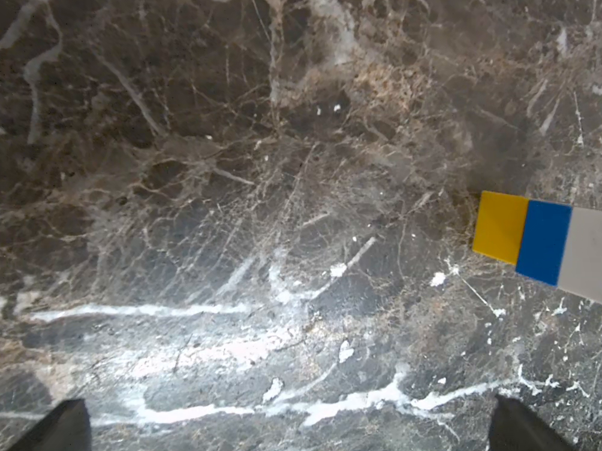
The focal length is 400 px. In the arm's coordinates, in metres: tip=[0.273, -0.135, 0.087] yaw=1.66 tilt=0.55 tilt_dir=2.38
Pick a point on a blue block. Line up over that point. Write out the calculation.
Blue block: pixel (547, 216)
Where the gripper would land: (210, 306)
Error right in the picture ≈ 0.134 m
Error up in the picture ≈ 0.033 m
Picture right, in the arm's axes = (cos(yaw), sin(yaw)) = (cos(1.66), sin(1.66)) = (-0.089, 0.996)
Picture up, in the arm's axes = (-sin(yaw), cos(yaw)) = (-0.996, -0.089)
Move = error right * picture right + error up * picture up = 0.134 * (-0.089, 0.996) + 0.033 * (-0.996, -0.089) = (-0.045, 0.131) m
New position = tip + move = (0.273, -0.135) + (-0.045, 0.131) = (0.228, -0.004) m
Length of the move = sqrt((-0.045)^2 + 0.131^2) = 0.139 m
Lined up to begin with (within 0.02 m)? 0.139 >= 0.02, so no
